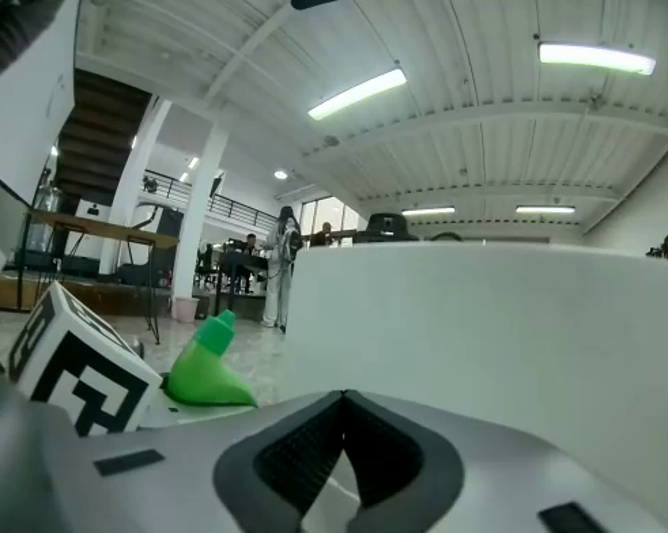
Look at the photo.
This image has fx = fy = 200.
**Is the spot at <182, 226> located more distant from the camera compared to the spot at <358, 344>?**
yes

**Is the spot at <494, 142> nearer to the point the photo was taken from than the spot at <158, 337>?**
no

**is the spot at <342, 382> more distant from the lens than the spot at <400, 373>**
yes

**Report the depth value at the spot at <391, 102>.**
2.264 m

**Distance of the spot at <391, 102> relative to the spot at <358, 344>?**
3.073 m

